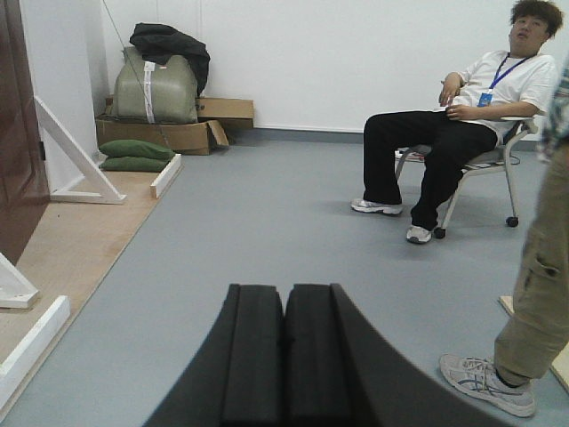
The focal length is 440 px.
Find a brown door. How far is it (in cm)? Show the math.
Location: (18, 133)
Edges: (24, 39), (24, 248)
Span in pixels = 248 - 39 = 209 px
Real span: about 100.2 cm
Depth = focal length * real span / span in pixels = 440 * 100.2 / 209 = 210.9 cm
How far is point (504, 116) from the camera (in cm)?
217.2
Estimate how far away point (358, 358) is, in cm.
8.8
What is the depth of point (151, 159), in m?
2.934
